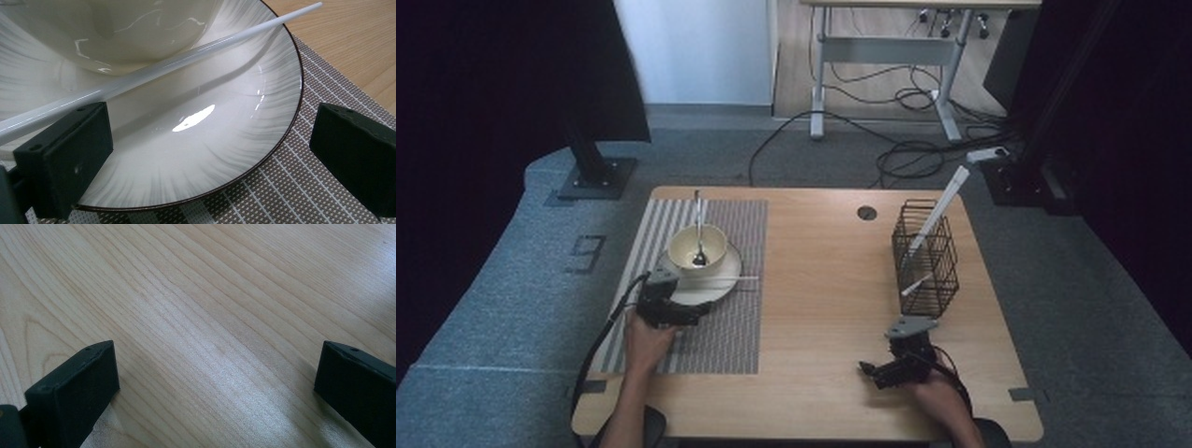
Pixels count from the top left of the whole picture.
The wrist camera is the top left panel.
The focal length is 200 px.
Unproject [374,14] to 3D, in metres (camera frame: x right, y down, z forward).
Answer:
(0.194, -0.107, 0.221)

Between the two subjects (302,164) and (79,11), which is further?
(302,164)

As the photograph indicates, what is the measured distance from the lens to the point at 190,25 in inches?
3.38

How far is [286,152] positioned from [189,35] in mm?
89

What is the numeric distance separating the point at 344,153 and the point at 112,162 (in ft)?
0.33

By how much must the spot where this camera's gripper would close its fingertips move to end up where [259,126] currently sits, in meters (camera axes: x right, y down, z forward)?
(0.023, 0.006, -0.003)

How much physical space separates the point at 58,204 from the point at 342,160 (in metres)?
0.09

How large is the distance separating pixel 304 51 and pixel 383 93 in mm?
69

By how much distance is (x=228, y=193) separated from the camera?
0.11m

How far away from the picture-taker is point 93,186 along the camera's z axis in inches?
3.25

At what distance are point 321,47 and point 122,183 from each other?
194mm

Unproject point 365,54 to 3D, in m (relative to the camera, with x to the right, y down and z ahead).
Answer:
(0.153, -0.052, 0.183)

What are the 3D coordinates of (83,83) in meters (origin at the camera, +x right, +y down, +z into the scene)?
(-0.070, -0.017, 0.123)

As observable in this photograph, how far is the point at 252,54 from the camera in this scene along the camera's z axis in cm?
14.7

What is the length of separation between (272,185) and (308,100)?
0.07 metres

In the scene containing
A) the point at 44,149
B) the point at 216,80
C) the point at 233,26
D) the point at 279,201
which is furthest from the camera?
the point at 233,26

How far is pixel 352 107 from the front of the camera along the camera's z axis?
0.15 metres

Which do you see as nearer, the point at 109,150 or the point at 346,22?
the point at 109,150

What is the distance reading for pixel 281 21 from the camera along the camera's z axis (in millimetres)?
138

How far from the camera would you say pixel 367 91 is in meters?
0.16

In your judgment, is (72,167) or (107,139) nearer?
(72,167)

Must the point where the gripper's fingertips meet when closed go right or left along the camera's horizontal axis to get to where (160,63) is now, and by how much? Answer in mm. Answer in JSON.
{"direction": "left", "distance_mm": 29}

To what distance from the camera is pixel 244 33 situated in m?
0.14

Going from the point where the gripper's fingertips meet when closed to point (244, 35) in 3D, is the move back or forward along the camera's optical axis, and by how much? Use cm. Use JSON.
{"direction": "forward", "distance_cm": 2.5}

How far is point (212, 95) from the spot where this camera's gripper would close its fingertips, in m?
0.02

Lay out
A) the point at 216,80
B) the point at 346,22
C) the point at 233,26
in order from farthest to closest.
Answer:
the point at 346,22 > the point at 233,26 > the point at 216,80

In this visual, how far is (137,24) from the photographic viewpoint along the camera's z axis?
73 millimetres
